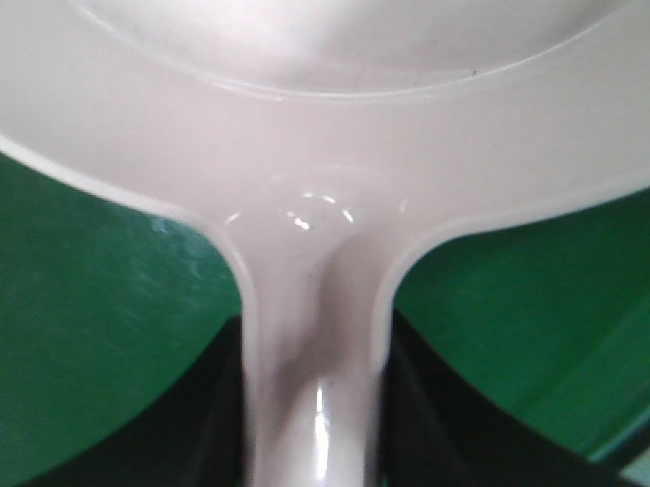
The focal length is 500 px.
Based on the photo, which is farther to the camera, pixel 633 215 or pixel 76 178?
pixel 633 215

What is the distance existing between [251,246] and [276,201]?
0.49 inches

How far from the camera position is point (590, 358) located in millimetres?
182

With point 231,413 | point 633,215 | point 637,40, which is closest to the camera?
point 231,413

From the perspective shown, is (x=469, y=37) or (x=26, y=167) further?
(x=26, y=167)

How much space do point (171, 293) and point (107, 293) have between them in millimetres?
25

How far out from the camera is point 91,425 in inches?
8.66

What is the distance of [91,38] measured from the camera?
11.6 cm

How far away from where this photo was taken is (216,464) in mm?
62

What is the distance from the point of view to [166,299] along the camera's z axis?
189mm

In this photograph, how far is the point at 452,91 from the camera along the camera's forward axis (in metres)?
0.120

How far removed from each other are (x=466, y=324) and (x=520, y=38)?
0.102m

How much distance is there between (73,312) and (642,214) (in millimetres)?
203

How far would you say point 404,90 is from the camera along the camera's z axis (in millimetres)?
122

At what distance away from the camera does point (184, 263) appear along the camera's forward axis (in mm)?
180

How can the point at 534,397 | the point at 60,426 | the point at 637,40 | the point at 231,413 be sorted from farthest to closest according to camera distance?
the point at 60,426 > the point at 534,397 > the point at 637,40 > the point at 231,413

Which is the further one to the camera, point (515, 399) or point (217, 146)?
point (515, 399)

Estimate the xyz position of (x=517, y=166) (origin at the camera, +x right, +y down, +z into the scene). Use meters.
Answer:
(0.045, -0.012, 0.109)

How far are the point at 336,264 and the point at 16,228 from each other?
5.39 inches

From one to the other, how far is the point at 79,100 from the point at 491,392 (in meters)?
0.168

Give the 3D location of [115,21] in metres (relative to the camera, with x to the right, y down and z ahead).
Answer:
(-0.045, -0.046, 0.116)

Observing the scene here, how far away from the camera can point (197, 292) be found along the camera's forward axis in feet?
0.606

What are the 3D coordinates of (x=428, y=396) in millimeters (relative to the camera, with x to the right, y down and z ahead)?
(18, 27, 78)
